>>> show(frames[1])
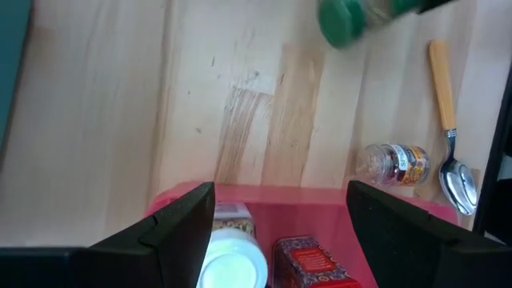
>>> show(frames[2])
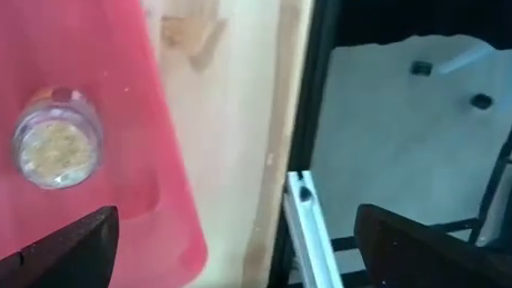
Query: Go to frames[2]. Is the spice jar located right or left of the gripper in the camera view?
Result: left
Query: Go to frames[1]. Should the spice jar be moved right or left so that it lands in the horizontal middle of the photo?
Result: left
